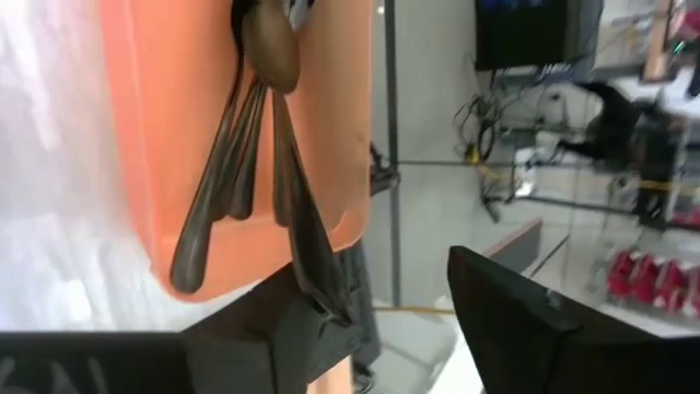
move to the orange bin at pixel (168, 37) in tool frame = left by 10 centimetres, up by 7 centimetres, forward by 10 centimetres
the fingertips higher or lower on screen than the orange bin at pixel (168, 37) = lower
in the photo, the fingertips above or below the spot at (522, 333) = above
